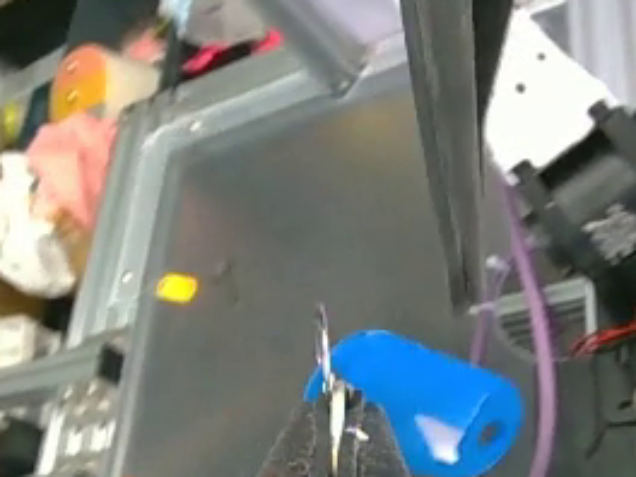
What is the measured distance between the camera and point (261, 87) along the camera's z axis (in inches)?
35.84

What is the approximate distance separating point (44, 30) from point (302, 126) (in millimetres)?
2152

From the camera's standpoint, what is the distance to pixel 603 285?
1.844 feet

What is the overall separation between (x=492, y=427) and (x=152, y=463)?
0.615 m

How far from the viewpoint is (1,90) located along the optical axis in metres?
2.867

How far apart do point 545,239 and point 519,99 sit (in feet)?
0.234

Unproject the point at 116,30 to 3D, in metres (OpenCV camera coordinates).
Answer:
(-0.516, -0.535, 2.521)

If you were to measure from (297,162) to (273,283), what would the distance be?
0.118 metres

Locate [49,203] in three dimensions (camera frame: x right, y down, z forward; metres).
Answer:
(-0.549, -0.069, 1.994)

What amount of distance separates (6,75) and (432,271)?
253.9 centimetres

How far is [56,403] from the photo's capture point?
0.847 metres

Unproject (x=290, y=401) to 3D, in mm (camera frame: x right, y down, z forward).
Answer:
(-20, 120, 693)

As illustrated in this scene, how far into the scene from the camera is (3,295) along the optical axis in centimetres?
210.1

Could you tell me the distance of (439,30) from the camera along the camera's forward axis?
0.117 metres

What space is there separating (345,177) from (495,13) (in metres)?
0.640

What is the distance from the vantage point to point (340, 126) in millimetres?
814

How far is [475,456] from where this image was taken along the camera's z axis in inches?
6.54

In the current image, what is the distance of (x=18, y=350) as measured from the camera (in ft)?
6.592
